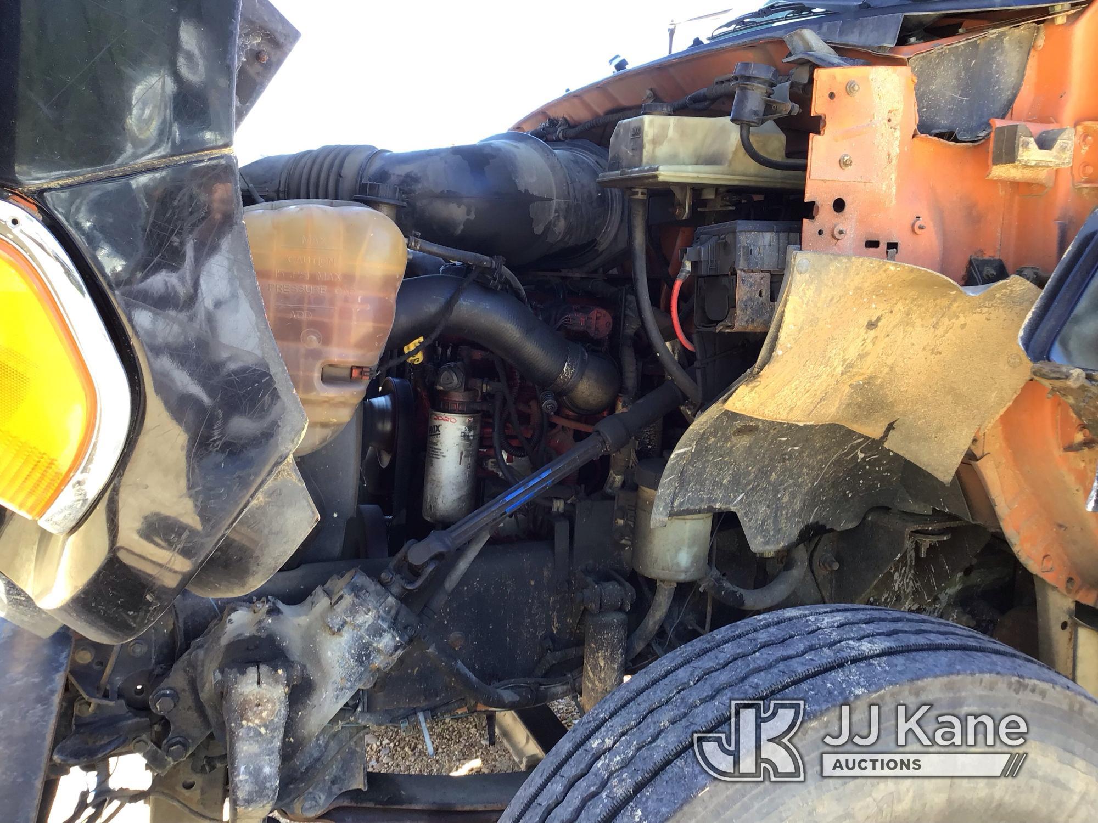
### Let's figure out how wide the black rubber hose near 507,338 is. In m, please.
roughly 0.09 m

### Estimate the physical length of the coolant reservoir tank from the picture. In m, please.
roughly 0.32 m

### Need the closer of the black air intake hose near 472,194 and the coolant reservoir tank to the camera.
the coolant reservoir tank

### 0.09 m of clearance, enough for the black air intake hose near 472,194? Answer yes or no.
no

